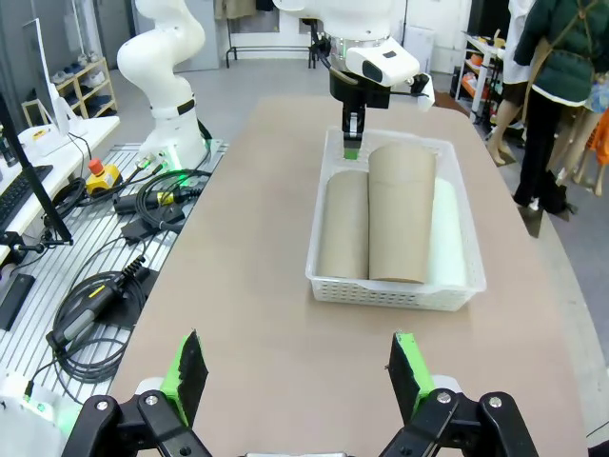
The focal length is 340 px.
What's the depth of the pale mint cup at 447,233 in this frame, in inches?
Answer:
16.0in from the camera.
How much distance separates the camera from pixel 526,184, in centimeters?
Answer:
Roughly 174.6cm.
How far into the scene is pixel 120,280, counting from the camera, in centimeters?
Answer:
The depth is 59.0cm.
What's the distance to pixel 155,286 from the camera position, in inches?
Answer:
About 17.9in.
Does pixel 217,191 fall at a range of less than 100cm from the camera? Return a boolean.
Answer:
True
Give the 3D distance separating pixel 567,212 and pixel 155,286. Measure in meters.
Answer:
Close to 2.435m.
